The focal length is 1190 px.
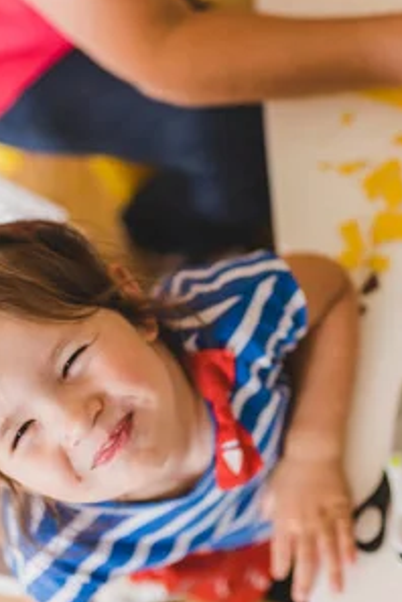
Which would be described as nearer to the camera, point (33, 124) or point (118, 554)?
point (118, 554)

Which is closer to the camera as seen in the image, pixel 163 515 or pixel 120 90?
pixel 163 515

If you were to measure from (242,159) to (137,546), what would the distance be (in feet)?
1.40

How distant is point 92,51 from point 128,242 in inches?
19.4

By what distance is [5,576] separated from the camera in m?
1.25

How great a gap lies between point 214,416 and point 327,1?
33 centimetres

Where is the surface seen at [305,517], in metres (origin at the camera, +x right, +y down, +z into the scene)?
(0.07, 0.14, 0.75)

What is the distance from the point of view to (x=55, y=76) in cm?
106

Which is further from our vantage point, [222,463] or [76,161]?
[76,161]

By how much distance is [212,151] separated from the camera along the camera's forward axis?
43.7 inches

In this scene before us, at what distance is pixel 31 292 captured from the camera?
77 cm

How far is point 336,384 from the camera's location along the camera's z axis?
0.77m

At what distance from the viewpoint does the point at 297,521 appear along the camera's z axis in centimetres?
76

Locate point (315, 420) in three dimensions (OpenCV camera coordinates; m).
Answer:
(0.07, 0.08, 0.78)

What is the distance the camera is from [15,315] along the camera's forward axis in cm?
75

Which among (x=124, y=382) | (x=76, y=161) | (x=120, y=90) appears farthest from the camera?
(x=76, y=161)

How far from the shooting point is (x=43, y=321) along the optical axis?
0.75 metres

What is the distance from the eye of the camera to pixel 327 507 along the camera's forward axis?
0.75 metres

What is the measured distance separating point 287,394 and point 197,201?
1.27 feet

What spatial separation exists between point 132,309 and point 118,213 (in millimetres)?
598

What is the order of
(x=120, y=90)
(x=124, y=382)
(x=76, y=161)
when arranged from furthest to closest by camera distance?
(x=76, y=161), (x=120, y=90), (x=124, y=382)

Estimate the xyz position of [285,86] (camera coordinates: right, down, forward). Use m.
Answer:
(0.06, -0.15, 0.85)

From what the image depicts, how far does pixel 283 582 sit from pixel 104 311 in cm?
47
